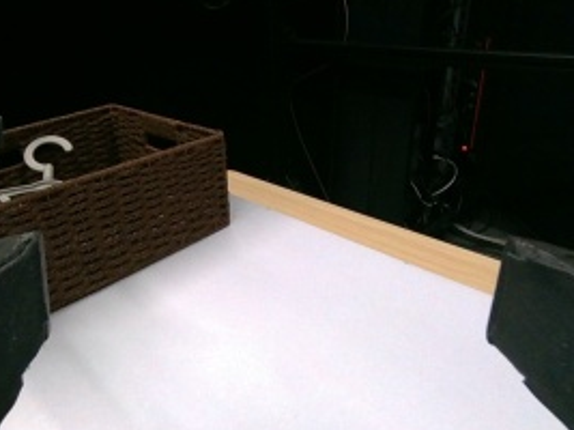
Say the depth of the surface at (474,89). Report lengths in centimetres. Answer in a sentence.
The z-distance from the camera to the surface at (474,89) is 180 cm.
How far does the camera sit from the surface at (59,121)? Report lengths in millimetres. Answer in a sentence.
From the lens, the surface at (59,121) is about 635 mm away.
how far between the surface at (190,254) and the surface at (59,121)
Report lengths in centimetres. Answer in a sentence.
The direct distance between the surface at (190,254) and the surface at (59,121) works out to 30 cm.
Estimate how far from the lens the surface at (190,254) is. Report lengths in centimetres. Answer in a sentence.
The surface at (190,254) appears at a camera distance of 53 cm.
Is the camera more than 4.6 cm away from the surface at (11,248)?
Yes.
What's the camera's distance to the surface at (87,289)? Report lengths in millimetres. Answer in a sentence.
Relative to the camera, the surface at (87,289) sits at a depth of 451 mm.
